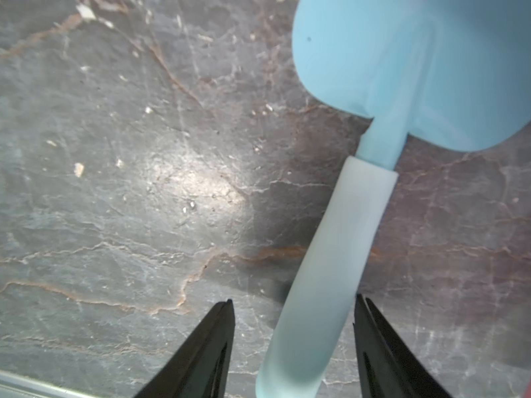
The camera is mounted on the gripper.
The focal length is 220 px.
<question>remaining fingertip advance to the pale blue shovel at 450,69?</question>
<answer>15 millimeters</answer>
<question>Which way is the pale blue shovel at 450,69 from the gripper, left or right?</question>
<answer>right</answer>
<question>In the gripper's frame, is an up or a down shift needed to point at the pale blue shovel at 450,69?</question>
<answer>up</answer>
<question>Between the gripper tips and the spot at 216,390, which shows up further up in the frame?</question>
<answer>the gripper tips</answer>
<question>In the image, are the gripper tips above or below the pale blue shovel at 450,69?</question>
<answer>below</answer>
